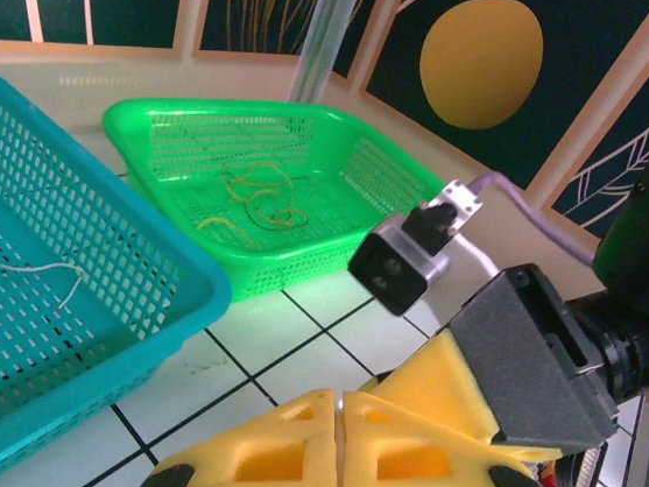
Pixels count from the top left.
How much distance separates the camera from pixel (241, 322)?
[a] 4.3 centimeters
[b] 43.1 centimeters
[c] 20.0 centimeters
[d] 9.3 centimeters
b
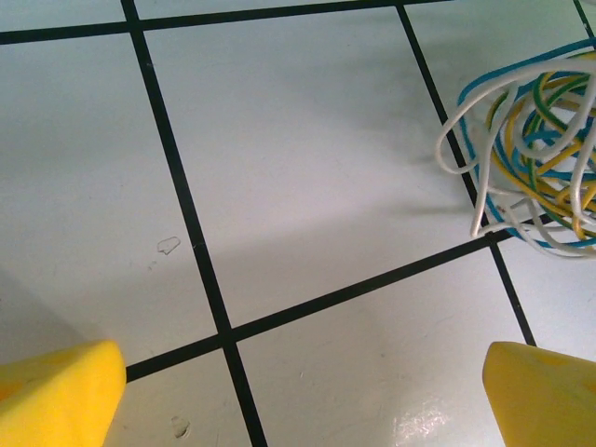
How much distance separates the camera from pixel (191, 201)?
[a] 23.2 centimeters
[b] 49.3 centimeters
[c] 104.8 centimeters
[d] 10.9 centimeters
d
